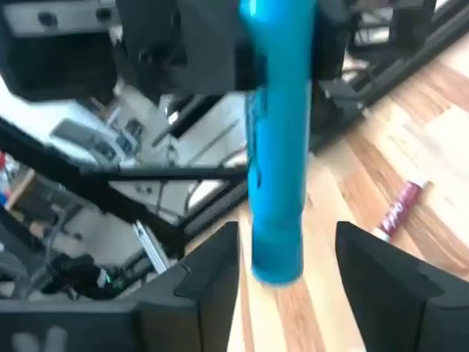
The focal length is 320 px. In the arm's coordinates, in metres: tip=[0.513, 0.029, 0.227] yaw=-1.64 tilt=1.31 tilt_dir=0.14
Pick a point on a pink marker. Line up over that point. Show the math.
Pink marker: at (396, 216)
Going straight down, the gripper lands at: (287, 231)
Error right in the image ≈ 0.007 m
Error up in the image ≈ 0.159 m
Image right, in the arm's axes = (cos(yaw), sin(yaw)) = (cos(-1.64), sin(-1.64)) = (-0.069, -0.998)
Image up, in the arm's axes = (-sin(yaw), cos(yaw)) = (0.998, -0.069)
Move = error right · image right + error up · image up = 0.007 · (-0.069, -0.998) + 0.159 · (0.998, -0.069) = (0.158, -0.018) m
New position = tip + move = (0.513, 0.029) + (0.158, -0.018) = (0.671, 0.011) m
Length of the move = √(0.158² + (-0.018)²) = 0.159 m
Lined up before moving (within 0.02 m)? 0.159 ≥ 0.02, so no
